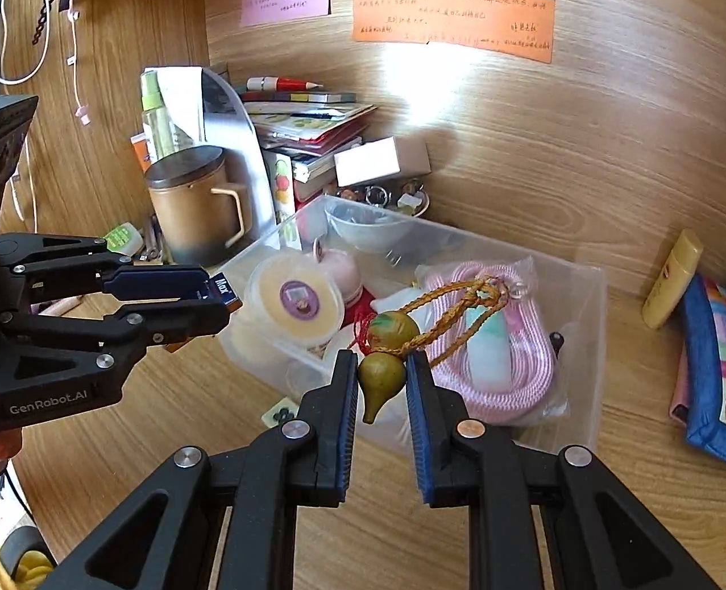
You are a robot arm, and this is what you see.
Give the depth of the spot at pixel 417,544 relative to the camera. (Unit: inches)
Approximately 6 inches.
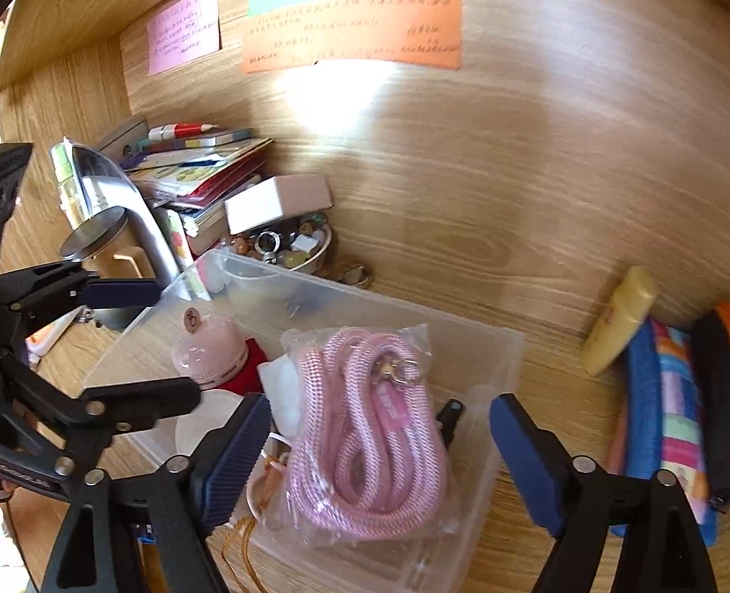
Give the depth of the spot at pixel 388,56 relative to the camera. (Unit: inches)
Approximately 7 inches.
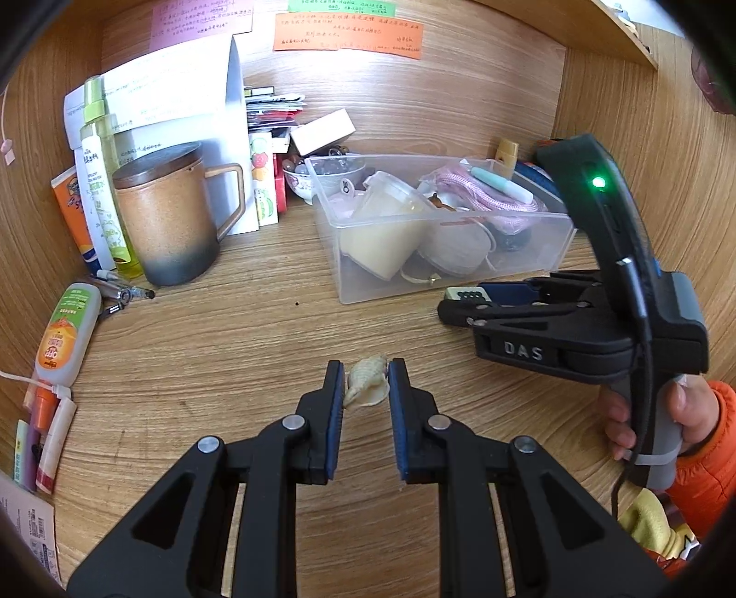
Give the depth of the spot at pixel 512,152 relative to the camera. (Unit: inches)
Approximately 15 inches.
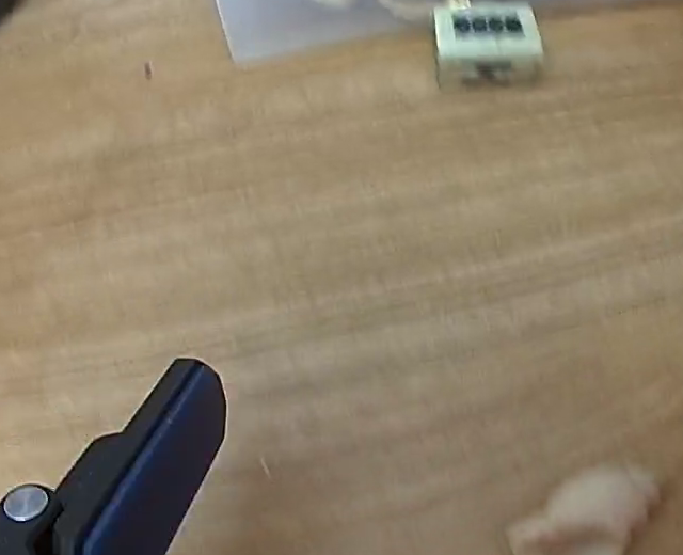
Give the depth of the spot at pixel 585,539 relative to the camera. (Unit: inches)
Approximately 4 inches.
